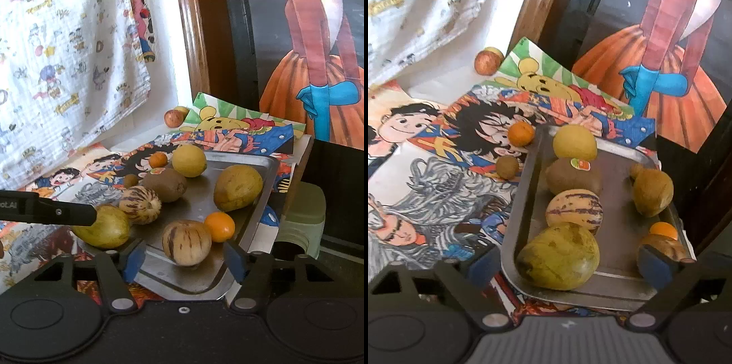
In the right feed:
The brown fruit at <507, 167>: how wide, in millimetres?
27
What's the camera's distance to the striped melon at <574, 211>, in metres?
0.215
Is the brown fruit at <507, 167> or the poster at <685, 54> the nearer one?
brown fruit
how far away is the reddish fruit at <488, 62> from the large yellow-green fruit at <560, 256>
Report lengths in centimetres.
50.8
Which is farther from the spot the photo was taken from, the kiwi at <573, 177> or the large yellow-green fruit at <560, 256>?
kiwi
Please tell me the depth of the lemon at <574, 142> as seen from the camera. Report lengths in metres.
0.321
